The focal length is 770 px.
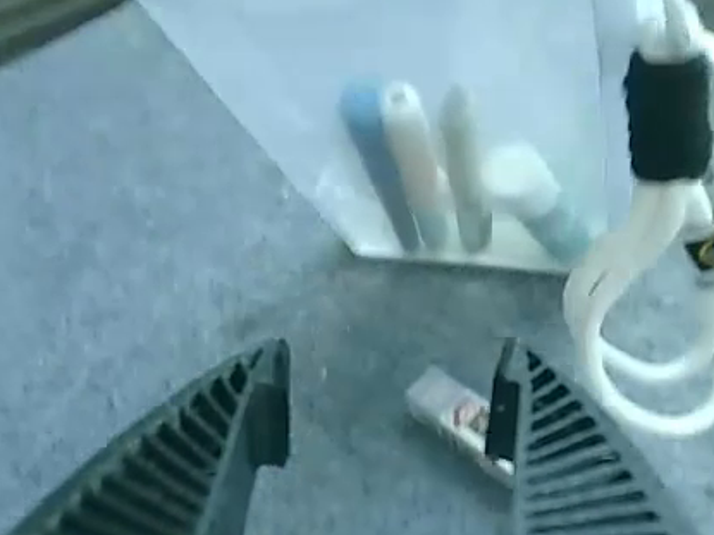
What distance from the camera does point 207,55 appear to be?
0.22 metres

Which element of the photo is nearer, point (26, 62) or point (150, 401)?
point (150, 401)

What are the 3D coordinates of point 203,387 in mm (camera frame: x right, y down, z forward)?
(-22, 17, 113)

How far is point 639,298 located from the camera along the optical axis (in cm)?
31.2

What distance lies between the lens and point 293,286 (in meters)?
0.36

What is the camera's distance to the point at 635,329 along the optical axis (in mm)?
301

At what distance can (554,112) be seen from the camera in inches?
8.46

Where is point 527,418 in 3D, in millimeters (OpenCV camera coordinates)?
(23, 20, 106)

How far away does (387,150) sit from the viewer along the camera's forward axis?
0.822 ft

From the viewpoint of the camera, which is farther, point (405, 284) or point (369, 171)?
point (405, 284)

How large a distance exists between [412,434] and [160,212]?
0.20m

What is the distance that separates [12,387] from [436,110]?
0.779 feet

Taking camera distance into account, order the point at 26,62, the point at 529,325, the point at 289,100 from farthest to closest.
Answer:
the point at 26,62
the point at 529,325
the point at 289,100

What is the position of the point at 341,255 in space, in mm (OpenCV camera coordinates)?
(-7, -6, 364)

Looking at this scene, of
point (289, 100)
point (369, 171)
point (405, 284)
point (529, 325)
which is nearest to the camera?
point (289, 100)

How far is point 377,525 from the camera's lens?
10.49 inches

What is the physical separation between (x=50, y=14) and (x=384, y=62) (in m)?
0.56

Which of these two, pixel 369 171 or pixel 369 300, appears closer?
pixel 369 171

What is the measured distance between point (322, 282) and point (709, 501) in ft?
0.58

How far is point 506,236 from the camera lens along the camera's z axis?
29.7 cm

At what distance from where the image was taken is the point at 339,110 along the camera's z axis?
0.770 feet

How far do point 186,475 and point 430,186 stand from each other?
18.6cm
